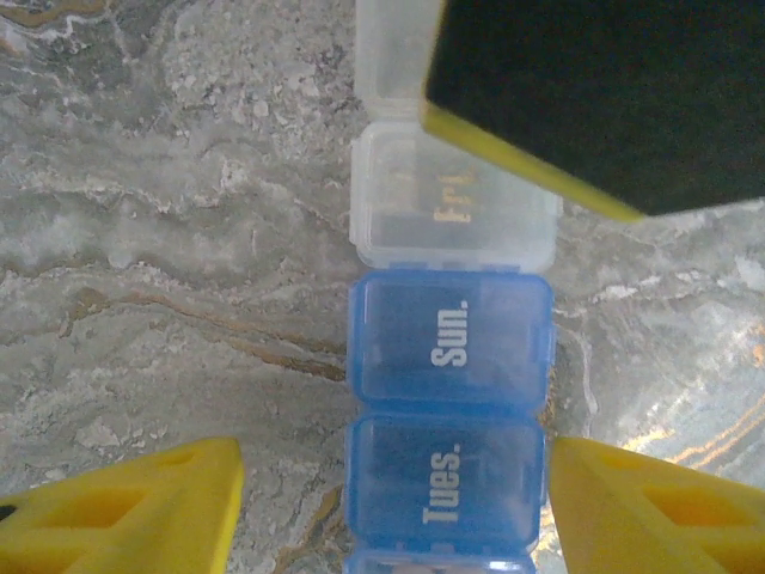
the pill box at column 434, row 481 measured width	26 millimeters
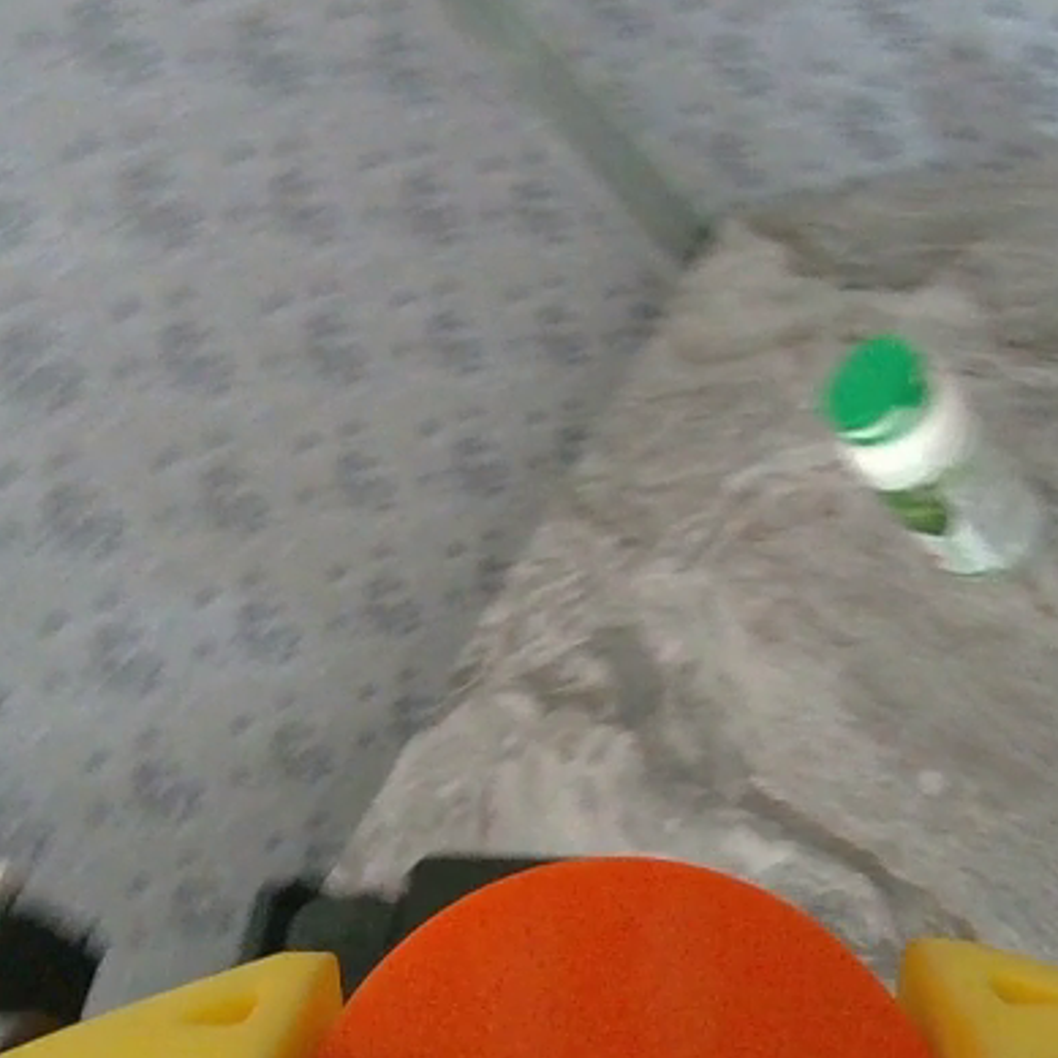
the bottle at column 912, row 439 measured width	44 millimeters
